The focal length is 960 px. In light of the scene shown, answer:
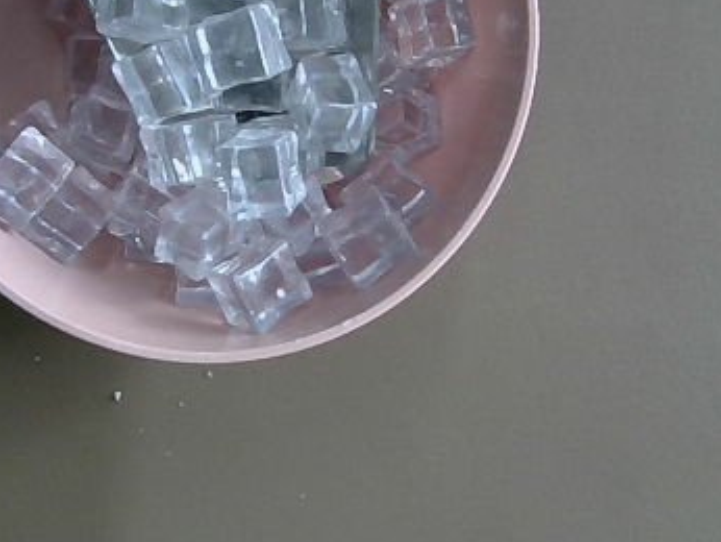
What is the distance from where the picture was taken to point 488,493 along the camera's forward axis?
401mm

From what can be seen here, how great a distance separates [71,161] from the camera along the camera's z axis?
31.9 cm

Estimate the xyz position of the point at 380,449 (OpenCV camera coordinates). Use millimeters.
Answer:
(8, 73, 396)

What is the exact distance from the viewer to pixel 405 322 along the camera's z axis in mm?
394

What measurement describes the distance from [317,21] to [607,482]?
228 millimetres

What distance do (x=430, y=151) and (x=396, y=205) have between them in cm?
3.2

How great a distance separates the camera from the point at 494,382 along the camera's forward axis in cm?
39.9

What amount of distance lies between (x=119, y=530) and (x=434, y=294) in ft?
0.521

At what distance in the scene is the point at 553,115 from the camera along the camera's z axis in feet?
1.291

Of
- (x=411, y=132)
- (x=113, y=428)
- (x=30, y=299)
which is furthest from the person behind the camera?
(x=113, y=428)

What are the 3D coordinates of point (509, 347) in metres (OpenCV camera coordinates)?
(0.061, 0.031, 0.398)

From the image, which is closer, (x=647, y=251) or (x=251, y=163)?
(x=251, y=163)

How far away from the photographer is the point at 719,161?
0.401 m

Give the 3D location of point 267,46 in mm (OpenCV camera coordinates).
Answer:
(-28, -67, 285)

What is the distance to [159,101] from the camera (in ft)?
0.976

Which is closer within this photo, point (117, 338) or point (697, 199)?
point (117, 338)

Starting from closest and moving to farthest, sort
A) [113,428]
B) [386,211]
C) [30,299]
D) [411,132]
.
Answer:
[30,299], [386,211], [411,132], [113,428]

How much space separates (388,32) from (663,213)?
145mm

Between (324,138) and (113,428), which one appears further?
(113,428)

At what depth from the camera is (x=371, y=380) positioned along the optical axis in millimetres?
394

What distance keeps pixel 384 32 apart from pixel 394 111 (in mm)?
28

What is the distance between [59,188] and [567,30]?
0.692ft

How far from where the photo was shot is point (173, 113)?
0.298 meters
